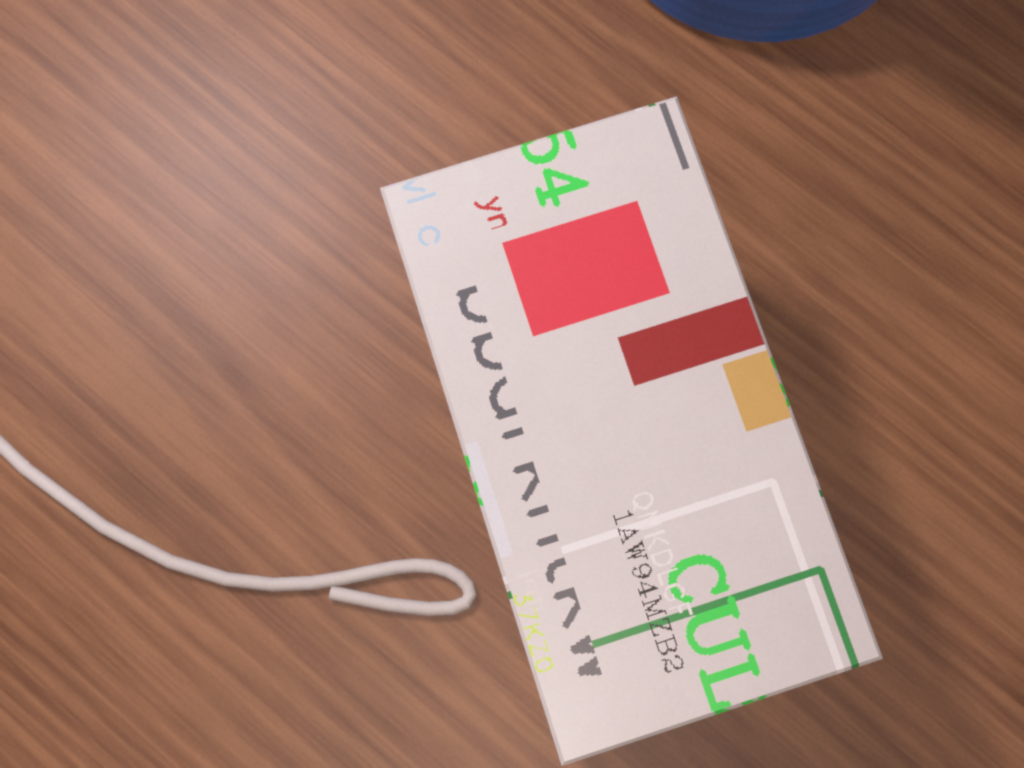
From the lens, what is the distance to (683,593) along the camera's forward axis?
8.59 inches

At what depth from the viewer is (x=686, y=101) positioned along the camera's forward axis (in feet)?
1.034

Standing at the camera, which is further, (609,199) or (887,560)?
(887,560)

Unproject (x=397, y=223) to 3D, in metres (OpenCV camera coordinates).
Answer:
(-0.024, -0.034, 0.231)

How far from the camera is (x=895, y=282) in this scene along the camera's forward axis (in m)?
0.306

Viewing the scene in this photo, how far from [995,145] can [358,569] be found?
0.714 feet

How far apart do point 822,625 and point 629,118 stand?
0.114 meters

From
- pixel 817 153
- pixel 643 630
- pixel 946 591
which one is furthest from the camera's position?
pixel 817 153

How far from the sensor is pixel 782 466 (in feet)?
0.729

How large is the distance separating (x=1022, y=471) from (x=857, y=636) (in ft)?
0.363

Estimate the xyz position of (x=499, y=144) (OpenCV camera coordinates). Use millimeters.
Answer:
(-4, -69, 314)

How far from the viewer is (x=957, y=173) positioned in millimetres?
311

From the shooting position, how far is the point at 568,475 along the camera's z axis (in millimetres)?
222

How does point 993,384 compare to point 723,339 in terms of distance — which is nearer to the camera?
point 723,339

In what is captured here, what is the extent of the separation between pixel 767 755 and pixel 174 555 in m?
0.167

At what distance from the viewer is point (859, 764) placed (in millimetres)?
285

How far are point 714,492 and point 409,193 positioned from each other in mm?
90

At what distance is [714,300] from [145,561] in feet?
0.561

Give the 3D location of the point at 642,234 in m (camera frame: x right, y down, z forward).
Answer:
(0.028, -0.032, 0.230)

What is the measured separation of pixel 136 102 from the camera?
1.038ft

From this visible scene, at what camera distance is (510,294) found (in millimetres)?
228

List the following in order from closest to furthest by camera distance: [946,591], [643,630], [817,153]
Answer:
1. [643,630]
2. [946,591]
3. [817,153]
